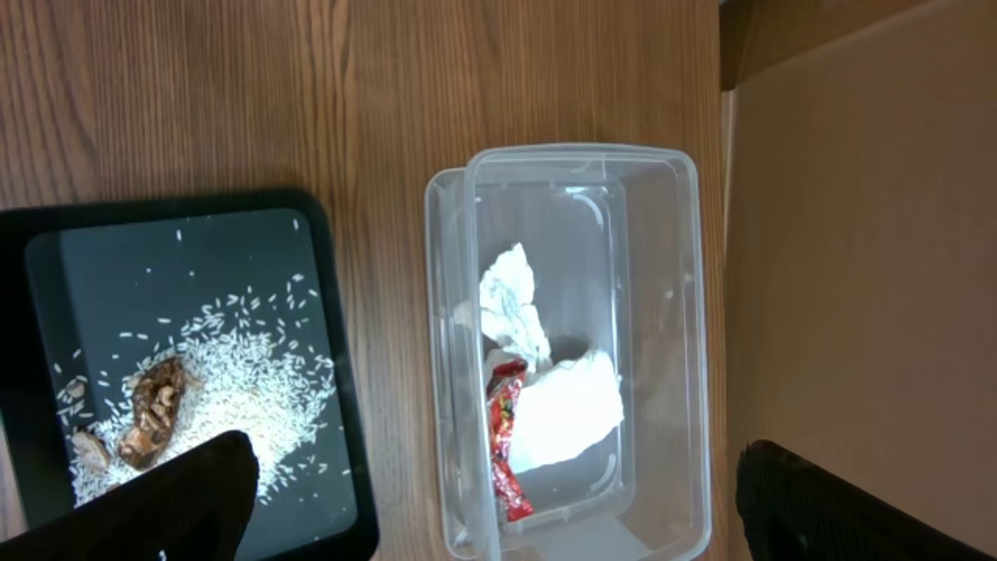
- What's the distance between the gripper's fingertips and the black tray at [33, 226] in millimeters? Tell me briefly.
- About 357 mm straight-line.
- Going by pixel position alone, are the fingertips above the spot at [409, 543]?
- Yes.
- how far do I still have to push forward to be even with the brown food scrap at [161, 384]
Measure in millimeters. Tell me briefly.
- 187 mm more.
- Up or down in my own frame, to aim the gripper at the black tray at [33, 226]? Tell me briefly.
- The gripper should go down.
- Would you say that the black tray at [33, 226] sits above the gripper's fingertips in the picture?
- Yes.
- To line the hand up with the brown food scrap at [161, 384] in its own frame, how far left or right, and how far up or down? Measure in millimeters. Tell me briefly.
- The gripper should go 217 mm left and 127 mm down.
